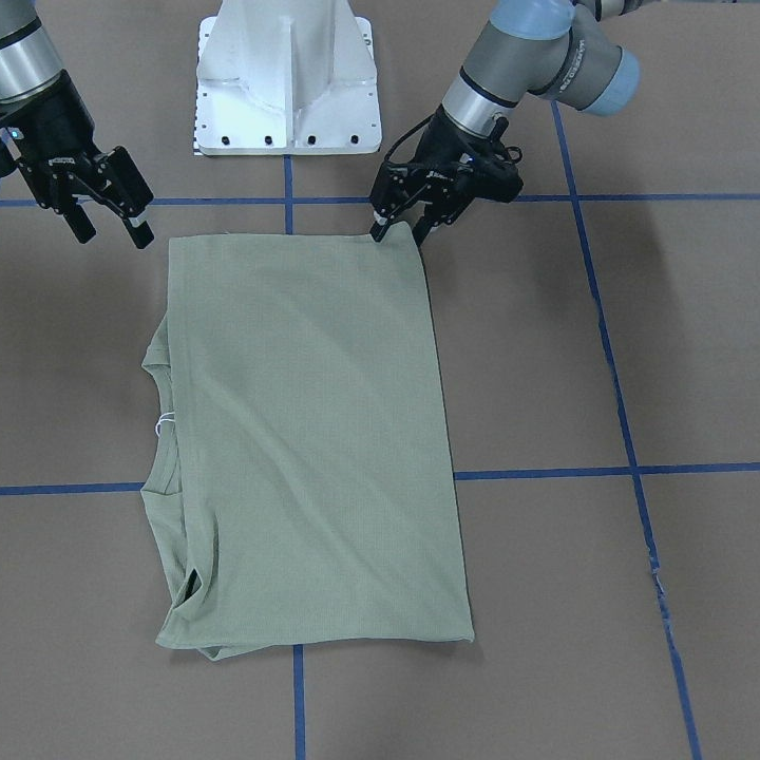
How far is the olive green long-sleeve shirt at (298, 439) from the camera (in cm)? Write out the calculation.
Real span ≈ 35.0 cm
Endpoints: (148, 450), (448, 428)
Span in pixels = √((448 − 148)² + (450 − 428)²) = 301 px
Focal length ≈ 730 px
Depth = focal length × real span / span in pixels = 730 × 35.0 / 301 = 84.9 cm
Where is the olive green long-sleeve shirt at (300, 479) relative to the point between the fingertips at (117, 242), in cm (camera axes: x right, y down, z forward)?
19.3, 25.8, 3.0
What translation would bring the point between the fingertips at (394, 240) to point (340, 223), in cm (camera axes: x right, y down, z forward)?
-7.1, -2.9, 3.2
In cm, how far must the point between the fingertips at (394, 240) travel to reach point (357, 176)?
13.0
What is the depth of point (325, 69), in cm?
102.1
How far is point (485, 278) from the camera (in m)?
0.96
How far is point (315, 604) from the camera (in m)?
0.77
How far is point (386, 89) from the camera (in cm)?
107.8
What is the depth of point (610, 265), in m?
0.98
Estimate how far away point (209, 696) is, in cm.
73.3
